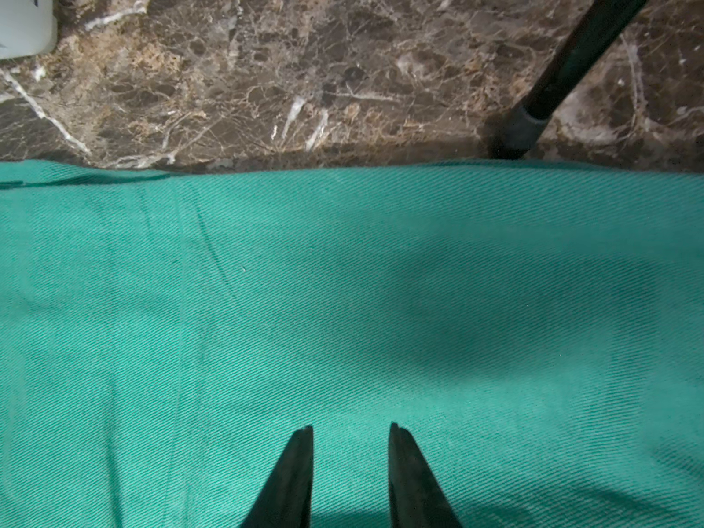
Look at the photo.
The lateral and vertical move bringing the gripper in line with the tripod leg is 3.1 inches to the right and 3.9 inches up.
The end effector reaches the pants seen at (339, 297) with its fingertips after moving 0.2 inches to the left, 0.2 inches up and 2.8 inches forward.
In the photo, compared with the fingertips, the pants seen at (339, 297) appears higher.
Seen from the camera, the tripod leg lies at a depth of 4.3 inches.
